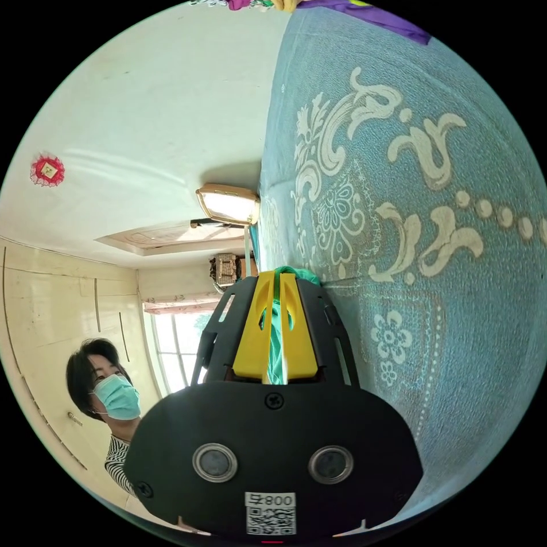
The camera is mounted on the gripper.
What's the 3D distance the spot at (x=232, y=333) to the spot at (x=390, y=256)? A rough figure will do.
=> 4 inches.
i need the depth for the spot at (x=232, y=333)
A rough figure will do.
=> 3 inches.
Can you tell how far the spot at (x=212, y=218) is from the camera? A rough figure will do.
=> 42 inches.
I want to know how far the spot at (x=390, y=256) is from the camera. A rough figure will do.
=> 4 inches.
